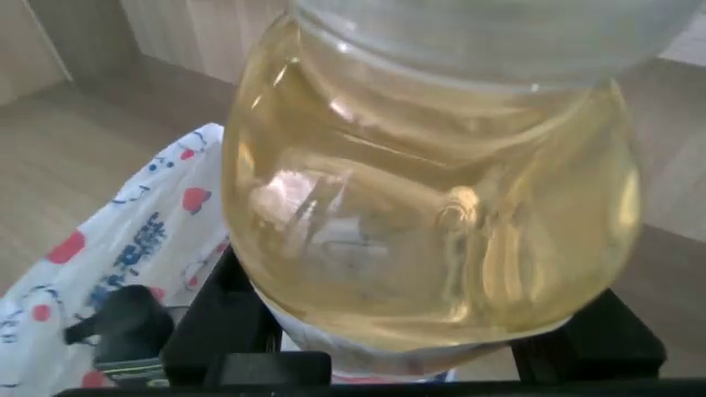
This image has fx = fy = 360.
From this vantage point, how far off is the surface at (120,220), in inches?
about 11.3 in
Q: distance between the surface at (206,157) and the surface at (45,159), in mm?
about 329 mm
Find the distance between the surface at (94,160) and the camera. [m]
about 0.510 m
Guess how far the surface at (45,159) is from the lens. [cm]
about 50.8 cm
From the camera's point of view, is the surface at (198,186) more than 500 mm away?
no
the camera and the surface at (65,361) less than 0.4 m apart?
yes
